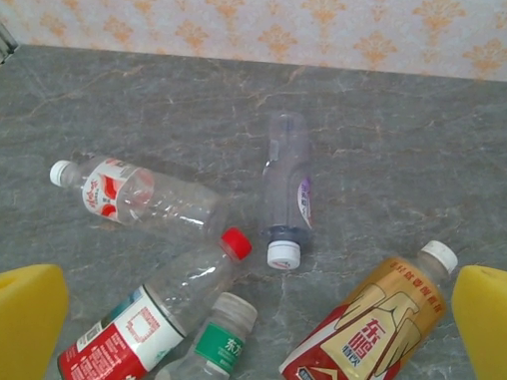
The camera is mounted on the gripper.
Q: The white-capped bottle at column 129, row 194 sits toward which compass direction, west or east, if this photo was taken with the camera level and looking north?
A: west
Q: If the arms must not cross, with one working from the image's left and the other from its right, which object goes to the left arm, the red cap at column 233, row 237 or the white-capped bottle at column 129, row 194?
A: the white-capped bottle
